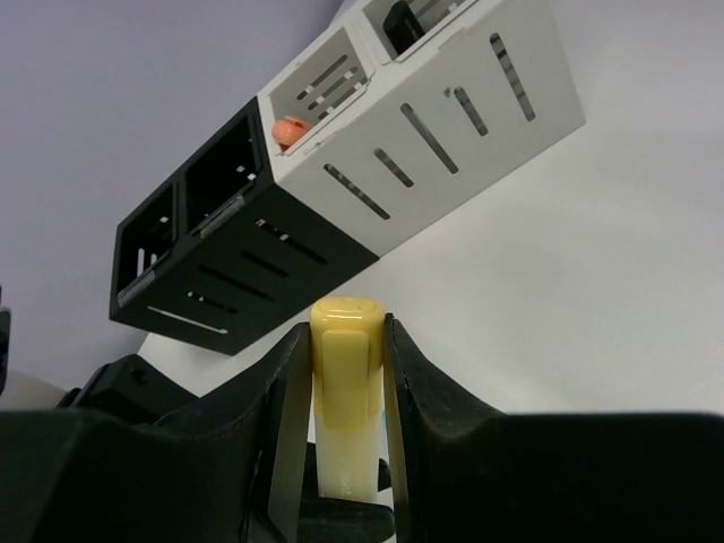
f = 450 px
Who's closer to the camera, the spot at pixel (33, 155) or the spot at pixel (575, 231)?
The spot at pixel (575, 231).

From the viewpoint of this shot, is the spot at pixel (292, 415) under 5 cm away? Yes or no?
No.

How far from the camera would you say the spot at pixel (165, 328) is?
38.2 cm.

I need to know if the spot at pixel (332, 403) is closer than 6.7 cm to the camera. Yes or no?
No.

